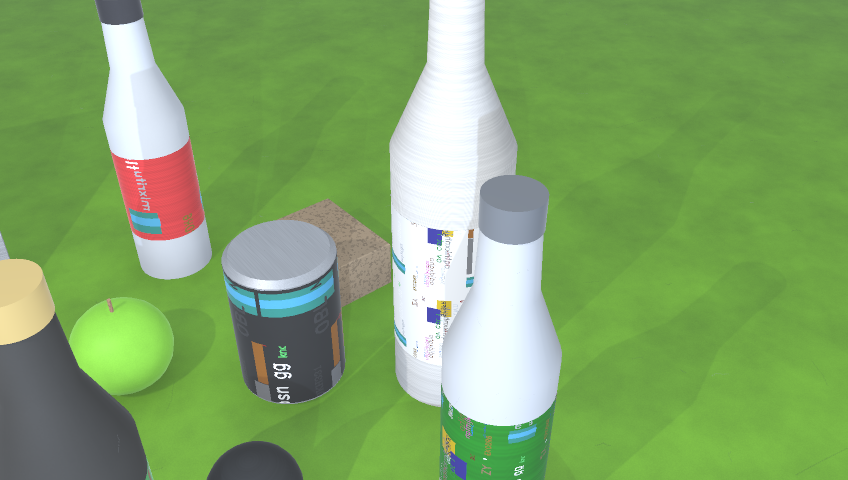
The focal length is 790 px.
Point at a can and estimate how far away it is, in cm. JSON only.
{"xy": [286, 310], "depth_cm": 49.6}
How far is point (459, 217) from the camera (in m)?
0.46
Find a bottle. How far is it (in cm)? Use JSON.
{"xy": [151, 150], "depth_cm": 59.2}
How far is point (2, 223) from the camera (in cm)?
72.8
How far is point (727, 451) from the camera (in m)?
0.52
